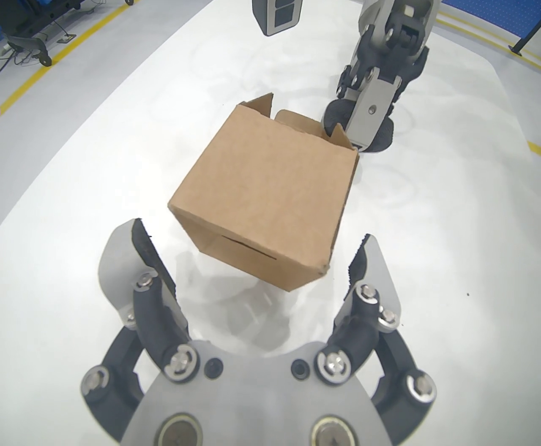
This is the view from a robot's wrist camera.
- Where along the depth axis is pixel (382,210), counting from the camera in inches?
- 7.9 inches
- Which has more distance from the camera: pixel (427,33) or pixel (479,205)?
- pixel (479,205)
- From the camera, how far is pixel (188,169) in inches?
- 7.8 inches
